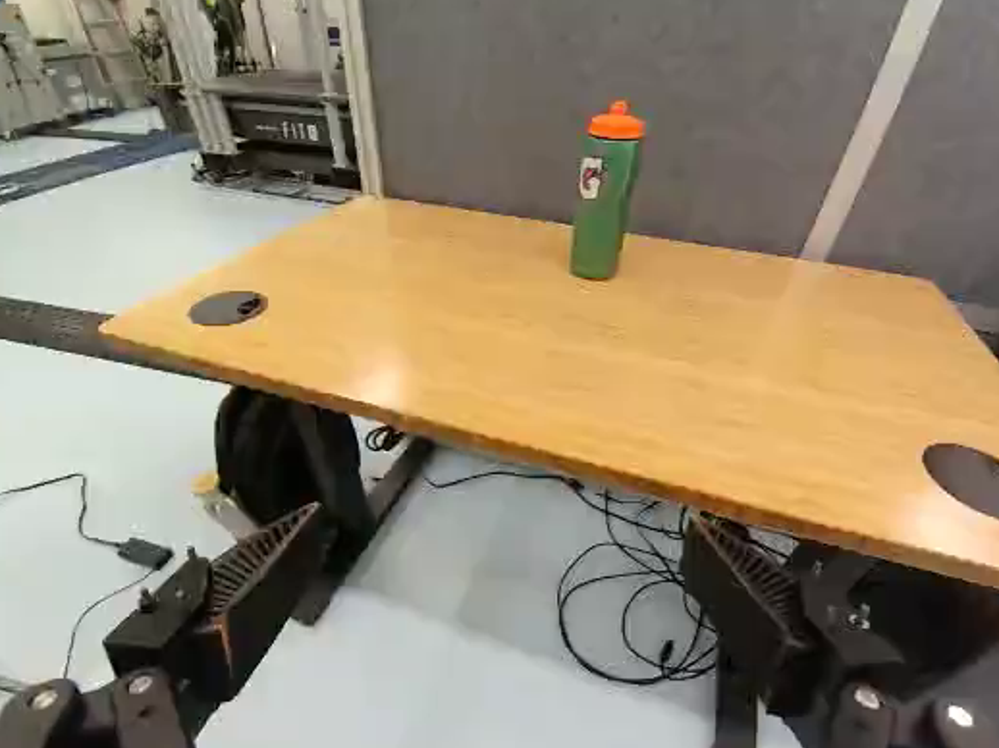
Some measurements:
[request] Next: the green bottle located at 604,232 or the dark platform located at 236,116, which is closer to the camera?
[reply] The green bottle is nearer the lens.
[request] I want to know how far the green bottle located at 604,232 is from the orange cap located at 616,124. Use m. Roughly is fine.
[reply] About 0.13 m apart.
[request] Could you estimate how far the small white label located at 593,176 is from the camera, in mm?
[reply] Around 601 mm.
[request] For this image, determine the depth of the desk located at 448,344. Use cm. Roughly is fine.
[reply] About 55 cm.
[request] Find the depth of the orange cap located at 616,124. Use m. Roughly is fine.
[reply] Depth: 0.56 m.
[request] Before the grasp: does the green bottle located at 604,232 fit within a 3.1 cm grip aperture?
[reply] Nope.
